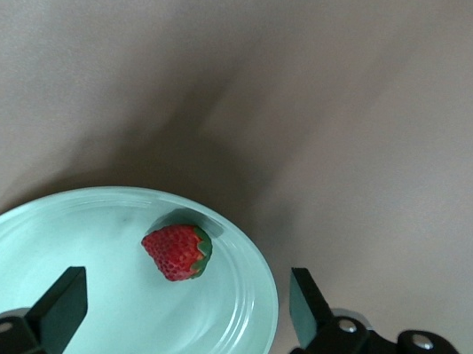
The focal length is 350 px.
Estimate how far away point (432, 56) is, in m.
0.203
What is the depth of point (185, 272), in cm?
18.2
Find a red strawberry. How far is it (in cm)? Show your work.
Pixel: (179, 247)
Endpoints: (166, 227), (199, 275)
Apparent size = √((199 − 166)² + (275 − 227)²) = 58 px
Actual size ≈ 3.2 cm
Distance from the camera = focal length × actual size / apparent size = 350 × 3.2 / 58 = 19.3 cm
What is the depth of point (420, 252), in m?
0.256
